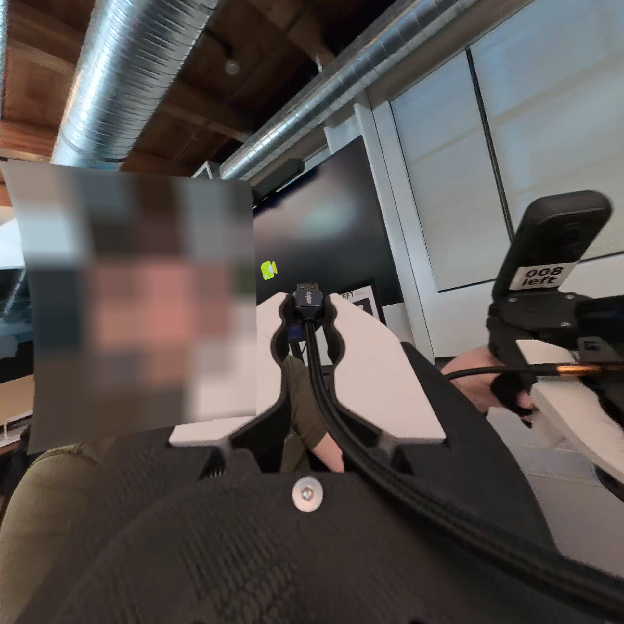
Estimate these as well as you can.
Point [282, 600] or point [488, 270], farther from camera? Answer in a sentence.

In terms of distance to the camera, between point [282, 600] and point [488, 270] the larger belongs to point [488, 270].

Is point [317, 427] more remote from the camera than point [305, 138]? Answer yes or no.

No

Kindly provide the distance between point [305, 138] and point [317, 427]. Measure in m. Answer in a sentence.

distance from point [305, 138] to point [317, 427] is roughly 3.407 meters

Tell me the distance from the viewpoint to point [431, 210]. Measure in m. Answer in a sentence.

Looking through the camera, point [431, 210] is about 2.702 meters away.

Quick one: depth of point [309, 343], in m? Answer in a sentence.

In camera coordinates, point [309, 343] has a depth of 0.113 meters.

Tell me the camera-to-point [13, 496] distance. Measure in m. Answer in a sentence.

In this image, the depth of point [13, 496] is roughly 0.316 meters.

